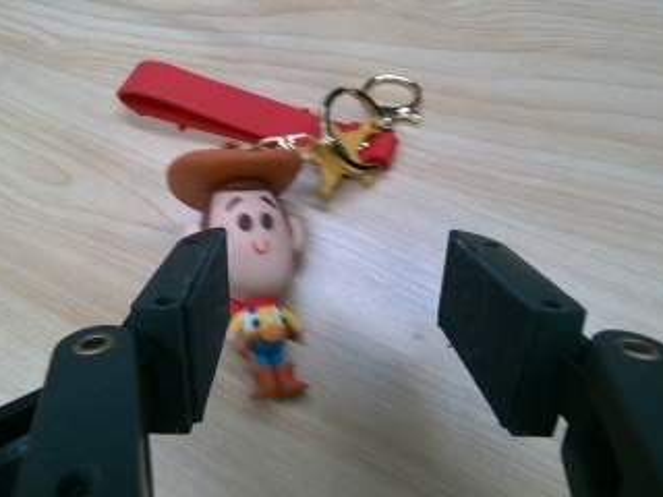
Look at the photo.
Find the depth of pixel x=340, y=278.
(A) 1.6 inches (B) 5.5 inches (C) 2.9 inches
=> (B)
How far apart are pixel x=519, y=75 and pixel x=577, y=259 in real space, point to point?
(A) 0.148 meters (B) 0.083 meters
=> (B)
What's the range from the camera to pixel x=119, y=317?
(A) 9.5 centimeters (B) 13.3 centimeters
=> (B)
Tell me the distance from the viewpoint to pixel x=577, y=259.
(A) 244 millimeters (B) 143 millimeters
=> (B)
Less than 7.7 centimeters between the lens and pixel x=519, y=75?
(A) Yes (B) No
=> (B)
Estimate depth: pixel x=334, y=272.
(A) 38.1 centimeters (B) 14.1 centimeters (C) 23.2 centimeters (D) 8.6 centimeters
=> (B)
